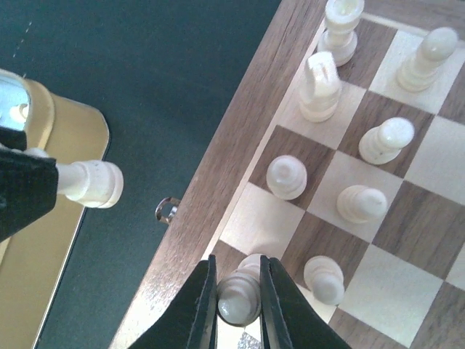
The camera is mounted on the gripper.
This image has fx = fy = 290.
Q1. How far apart are the jaw tips and the checkered wooden board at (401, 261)?
A1. 7.1 cm.

Q2. quick one: wrist camera frame, up or down for the fingers to point at the pale pawn at (380, 145)
A2. Up.

Q3. Sideways distance, fingertips to the pale pawn at (380, 145)?
A3. Right by 5.2 cm.

Q4. Depth estimate for the pale pawn at (380, 145), please.
A4. 10.4 cm.

